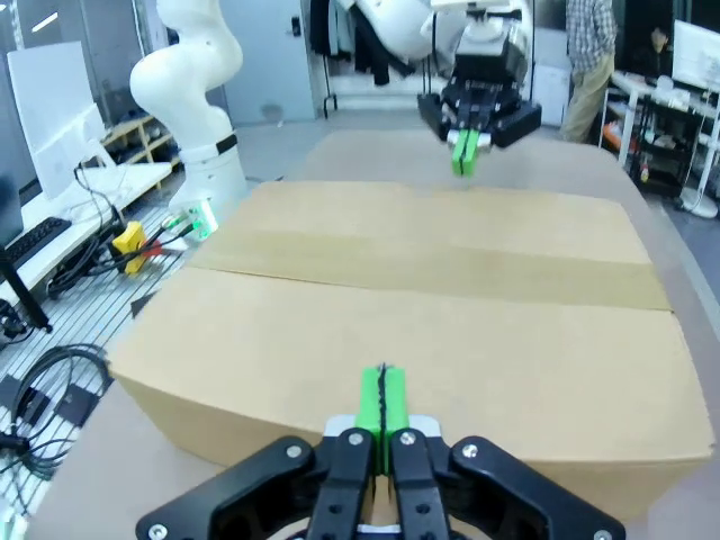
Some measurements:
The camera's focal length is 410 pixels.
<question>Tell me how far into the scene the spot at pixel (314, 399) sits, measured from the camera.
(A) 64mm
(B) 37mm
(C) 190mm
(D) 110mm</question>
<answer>C</answer>
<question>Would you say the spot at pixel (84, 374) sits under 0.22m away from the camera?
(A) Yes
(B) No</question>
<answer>B</answer>
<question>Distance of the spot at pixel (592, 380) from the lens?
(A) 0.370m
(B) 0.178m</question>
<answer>B</answer>
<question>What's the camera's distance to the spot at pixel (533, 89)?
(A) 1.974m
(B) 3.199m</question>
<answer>B</answer>
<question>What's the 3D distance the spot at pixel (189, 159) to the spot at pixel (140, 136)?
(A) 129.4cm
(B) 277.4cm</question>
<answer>B</answer>
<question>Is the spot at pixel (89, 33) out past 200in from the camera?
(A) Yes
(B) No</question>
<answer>B</answer>
